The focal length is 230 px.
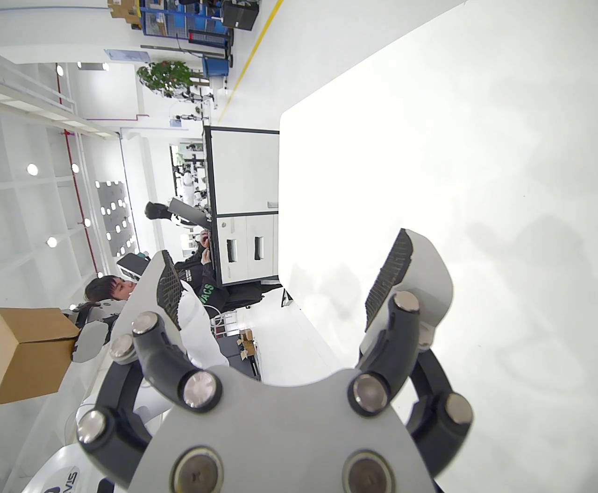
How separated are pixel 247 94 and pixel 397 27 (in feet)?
9.796

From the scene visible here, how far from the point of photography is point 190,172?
7.223 feet

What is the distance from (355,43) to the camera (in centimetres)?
128.9

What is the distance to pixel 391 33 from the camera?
104.6cm

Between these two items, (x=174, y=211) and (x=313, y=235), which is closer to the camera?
(x=313, y=235)

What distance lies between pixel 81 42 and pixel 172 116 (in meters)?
2.166

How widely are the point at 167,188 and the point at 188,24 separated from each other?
354.6 cm

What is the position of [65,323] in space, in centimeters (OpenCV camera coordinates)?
(-31.0, 12.2, 29.5)

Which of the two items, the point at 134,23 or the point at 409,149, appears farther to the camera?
the point at 134,23

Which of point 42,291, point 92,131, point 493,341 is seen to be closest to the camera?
point 493,341

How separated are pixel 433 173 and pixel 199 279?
1.229m

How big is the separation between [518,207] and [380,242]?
19.0 cm

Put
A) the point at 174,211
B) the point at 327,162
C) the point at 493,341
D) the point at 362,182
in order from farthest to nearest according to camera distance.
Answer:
the point at 174,211
the point at 327,162
the point at 362,182
the point at 493,341

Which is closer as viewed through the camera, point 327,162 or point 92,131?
point 327,162

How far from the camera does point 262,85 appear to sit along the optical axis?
2950 millimetres

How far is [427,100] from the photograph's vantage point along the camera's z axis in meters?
0.261

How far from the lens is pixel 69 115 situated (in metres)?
4.387

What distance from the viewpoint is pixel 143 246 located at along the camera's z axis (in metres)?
5.923

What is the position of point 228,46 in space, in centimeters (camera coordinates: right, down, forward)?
(-110.8, -356.9, 404.0)

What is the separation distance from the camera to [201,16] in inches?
131.27

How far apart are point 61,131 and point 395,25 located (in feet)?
23.516

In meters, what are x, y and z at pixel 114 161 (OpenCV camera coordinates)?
(-4.283, -1.866, 5.404)

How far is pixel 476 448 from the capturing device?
228 millimetres
